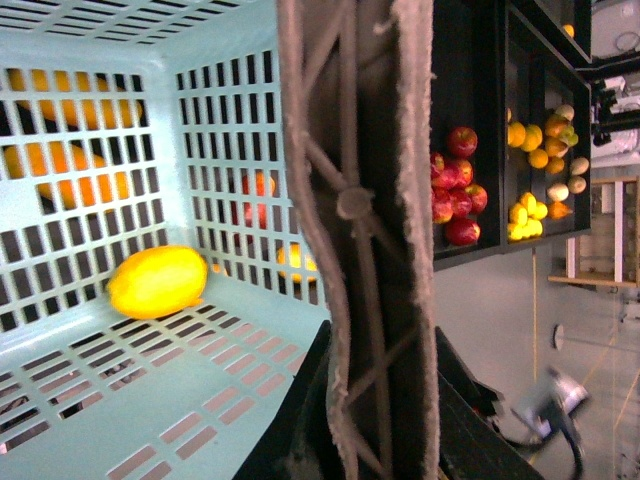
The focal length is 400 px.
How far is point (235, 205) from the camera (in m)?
0.33
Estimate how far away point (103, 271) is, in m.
0.32
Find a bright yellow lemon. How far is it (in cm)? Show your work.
Pixel: (158, 283)
Opposite edges: (108, 292), (208, 272)
Span in pixels = sqrt((208 - 108)^2 + (292 - 272)^2) = 102 px
Actual span ≈ 7.7 cm
Depth = focal length * actual span / span in pixels = 400 * 7.7 / 102 = 30.2 cm
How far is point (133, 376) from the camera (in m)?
0.28
